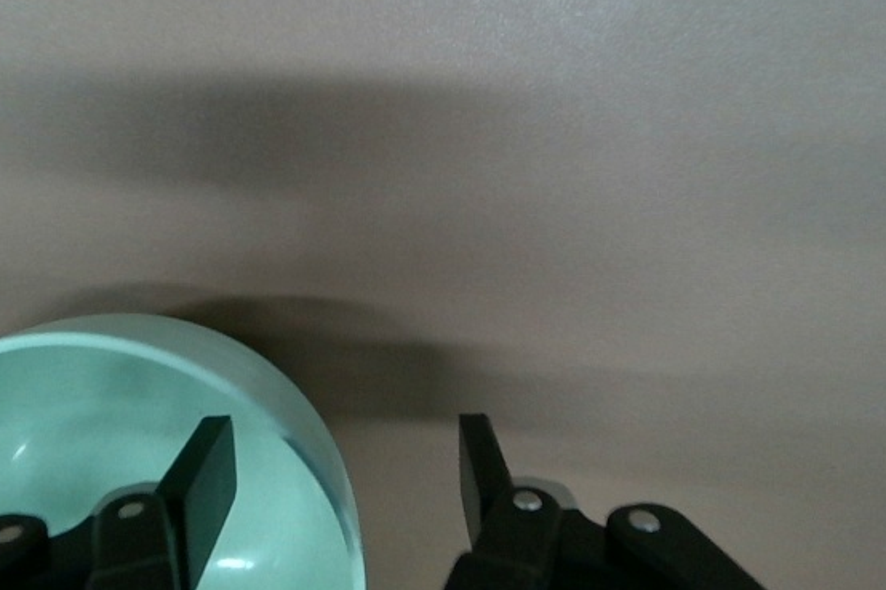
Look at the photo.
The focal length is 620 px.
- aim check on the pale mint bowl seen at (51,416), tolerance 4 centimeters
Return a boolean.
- False
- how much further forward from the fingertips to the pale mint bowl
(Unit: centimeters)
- 4.0 centimeters.
